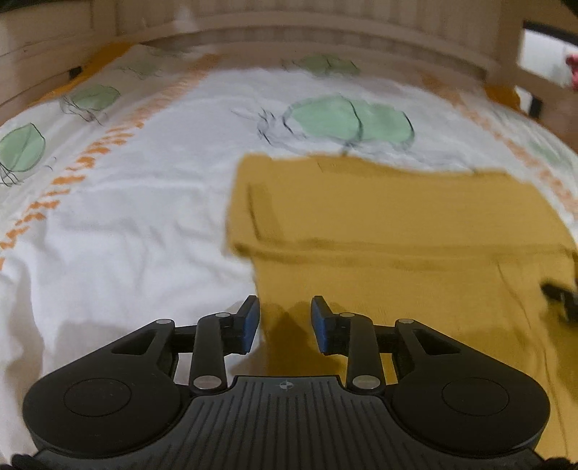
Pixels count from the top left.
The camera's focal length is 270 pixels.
> What's the distance from my viewpoint to pixel x=119, y=363?
Around 61 mm.
> What distance separates pixel x=164, y=174 from the camera?
That's 295 mm.
> Hey, which is nearer the camera, pixel x=311, y=345 or pixel x=159, y=70?
It looks like pixel x=311, y=345 is nearer.
> Compared to pixel x=316, y=265, how much farther from the lens is pixel x=270, y=50?
Pixel x=270, y=50 is 730 mm farther back.
> Tell me the distance from the camera to pixel x=405, y=39.
About 868 mm.
> Next, the distance between pixel x=311, y=345 and pixel x=164, y=174.
Around 260 mm, point to point.
> Tell me the distance between pixel x=159, y=70 and pixel x=405, y=39.
About 1037 mm apart.
